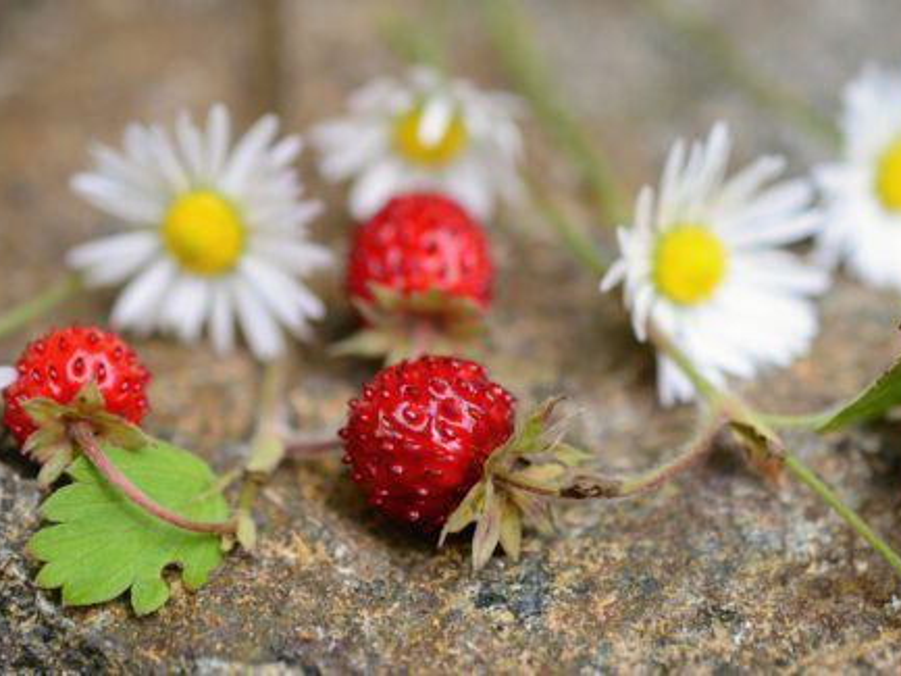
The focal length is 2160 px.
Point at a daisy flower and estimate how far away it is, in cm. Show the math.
Pixel: (718, 267)
Opposite edges: (718, 123), (721, 385)
Size in the image = √((721 - 718)² + (385 - 123)²) = 262 px
Actual size ≈ 2.1 cm
Distance from the camera = focal length · actual size / size in the image = 2160 · 2.1 / 262 = 17.3 cm
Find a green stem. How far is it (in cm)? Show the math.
Pixel: (623, 483)
Opposite edges: (498, 481), (716, 439)
Size in the image = √((716 - 498)² + (481 - 439)²) = 222 px
Actual size ≈ 1.5 cm
Distance from the camera = focal length · actual size / size in the image = 2160 · 1.5 / 222 = 14.6 cm
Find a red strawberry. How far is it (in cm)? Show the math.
Pixel: (425, 435)
Opposite edges: (369, 500), (483, 371)
Size in the image = √((483 - 369)² + (500 - 371)²) = 172 px
Actual size ≈ 1.2 cm
Distance from the camera = focal length · actual size / size in the image = 2160 · 1.2 / 172 = 15.1 cm
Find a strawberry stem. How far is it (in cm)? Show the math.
Pixel: (263, 448)
Opposite edges: (244, 548), (279, 358)
Size in the image = √((279 - 244)² + (548 - 358)²) = 193 px
Actual size ≈ 1.4 cm
Distance from the camera = focal length · actual size / size in the image = 2160 · 1.4 / 193 = 15.7 cm
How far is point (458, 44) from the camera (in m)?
0.218
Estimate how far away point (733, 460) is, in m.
0.161
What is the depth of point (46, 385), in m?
0.147
